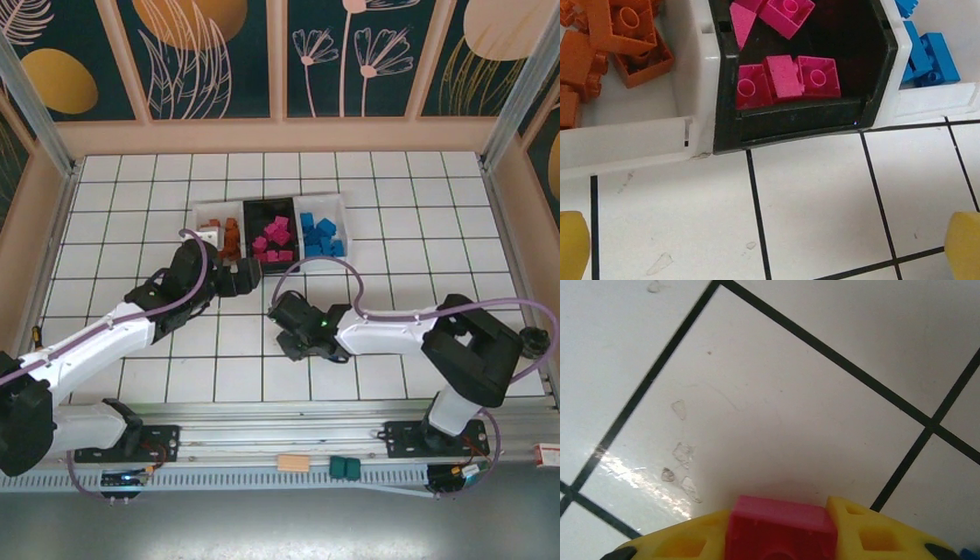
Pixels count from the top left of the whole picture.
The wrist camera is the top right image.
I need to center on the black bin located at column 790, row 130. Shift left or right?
right

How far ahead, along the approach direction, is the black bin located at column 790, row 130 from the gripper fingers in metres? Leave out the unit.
0.131

